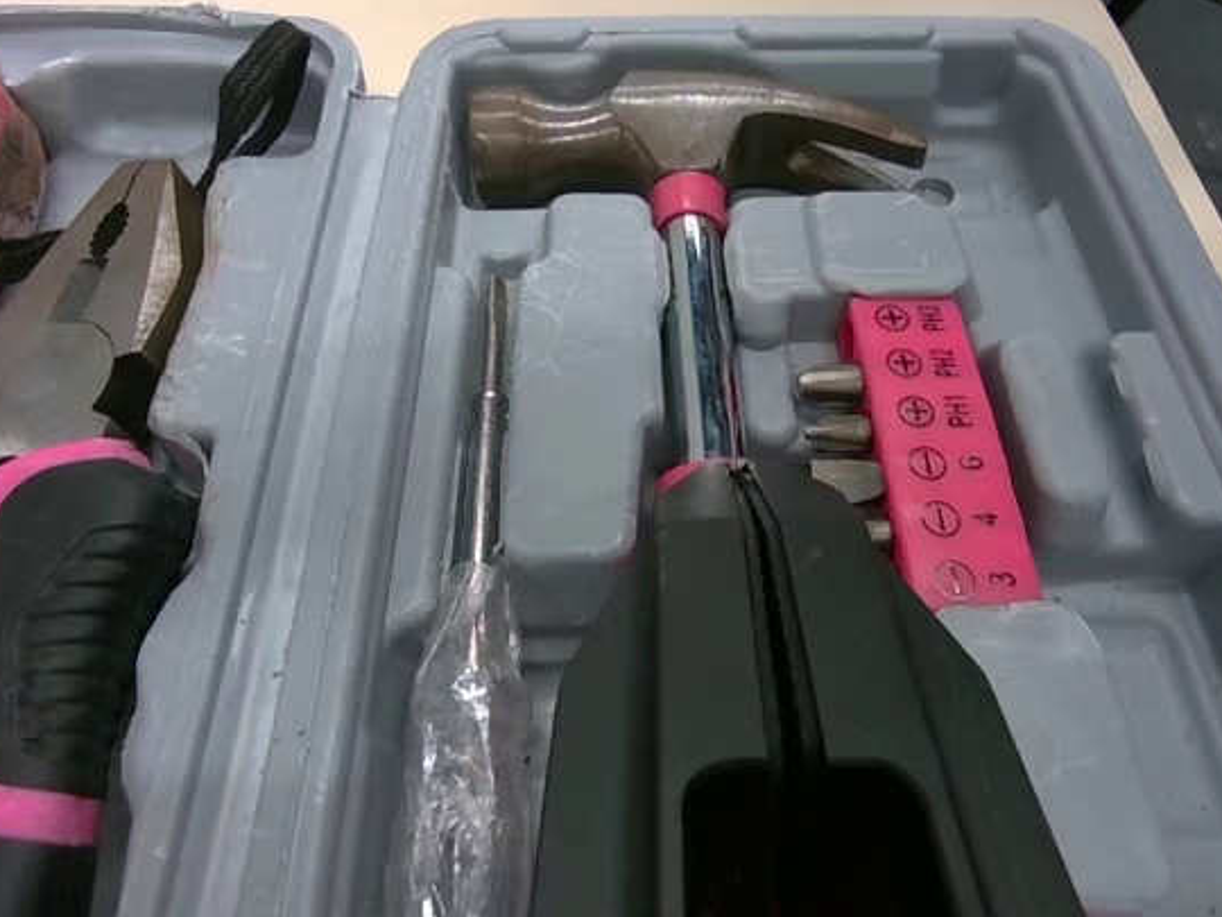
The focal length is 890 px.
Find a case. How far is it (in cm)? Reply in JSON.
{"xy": [1078, 73], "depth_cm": 14.9}
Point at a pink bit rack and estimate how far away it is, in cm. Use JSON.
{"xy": [928, 444], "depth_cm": 11.0}
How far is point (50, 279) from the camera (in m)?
0.123
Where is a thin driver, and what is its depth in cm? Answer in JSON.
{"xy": [485, 435], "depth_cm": 11.2}
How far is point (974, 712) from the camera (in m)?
0.064
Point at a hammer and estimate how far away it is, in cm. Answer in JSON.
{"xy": [684, 139], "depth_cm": 14.0}
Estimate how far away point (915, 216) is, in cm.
12.8
